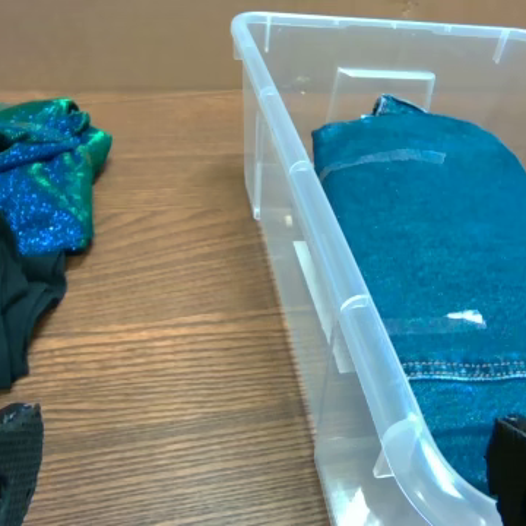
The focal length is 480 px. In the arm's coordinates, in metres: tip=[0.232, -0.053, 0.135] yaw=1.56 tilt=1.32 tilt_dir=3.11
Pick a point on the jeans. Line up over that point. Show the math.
Jeans: pixel (487, 278)
Where the gripper would land: below the picture
Error right in the picture ≈ 0.136 m
Error up in the picture ≈ 0.154 m
Picture right, in the arm's axes = (cos(yaw), sin(yaw)) = (cos(1.56), sin(1.56)) = (0.011, 1.000)
Picture up, in the arm's axes = (-sin(yaw), cos(yaw)) = (-1.000, 0.011)
Move = error right × picture right + error up × picture up = 0.136 × (0.011, 1.000) + 0.154 × (-1.000, 0.011) = (-0.153, 0.138) m
Target = tip + move = (0.232, -0.053) + (-0.153, 0.138) = (0.079, 0.085) m
Length of the move = √((-0.153)² + 0.138²) = 0.206 m
Lined up before the move (within 0.02 m)? 0.206 ≥ 0.02, so no
